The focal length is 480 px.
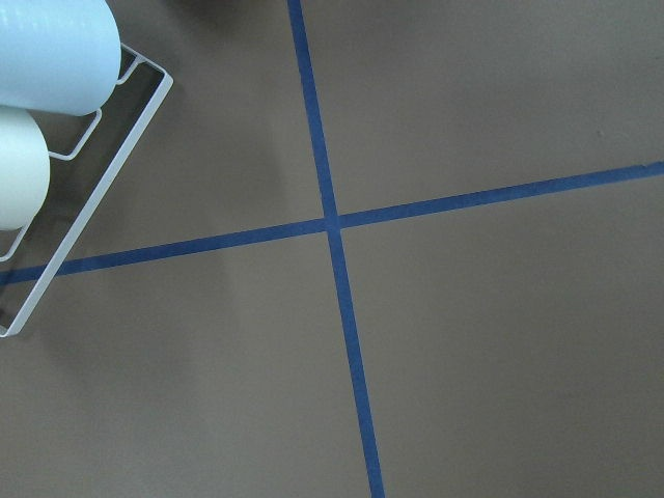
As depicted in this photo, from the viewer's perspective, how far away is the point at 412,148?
357 mm

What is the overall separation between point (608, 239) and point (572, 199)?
39 mm

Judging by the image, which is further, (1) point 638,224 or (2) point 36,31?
(1) point 638,224

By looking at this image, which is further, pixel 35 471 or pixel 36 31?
pixel 35 471

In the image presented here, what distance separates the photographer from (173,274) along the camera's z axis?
1.171 ft

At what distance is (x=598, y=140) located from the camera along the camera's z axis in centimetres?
35.6

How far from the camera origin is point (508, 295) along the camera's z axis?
0.354 metres

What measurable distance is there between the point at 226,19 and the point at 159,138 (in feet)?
0.336

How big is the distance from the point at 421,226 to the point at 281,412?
17.1 cm

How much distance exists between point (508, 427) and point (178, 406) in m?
0.242

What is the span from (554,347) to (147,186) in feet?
1.056

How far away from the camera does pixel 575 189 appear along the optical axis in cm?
35.5

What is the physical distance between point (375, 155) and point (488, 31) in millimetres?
125

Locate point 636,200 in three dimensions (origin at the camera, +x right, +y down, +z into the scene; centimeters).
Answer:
(22.4, -3.8, 35.4)

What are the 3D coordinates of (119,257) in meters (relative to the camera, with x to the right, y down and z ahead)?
(-0.157, 0.004, 0.357)

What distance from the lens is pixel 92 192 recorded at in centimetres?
35.0

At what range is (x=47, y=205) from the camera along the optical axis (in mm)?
357

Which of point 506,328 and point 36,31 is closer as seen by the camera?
point 36,31

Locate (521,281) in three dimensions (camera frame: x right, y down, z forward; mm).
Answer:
(139, 22, 354)

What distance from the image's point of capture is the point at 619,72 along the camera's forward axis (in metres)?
0.357

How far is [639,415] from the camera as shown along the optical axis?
351 mm
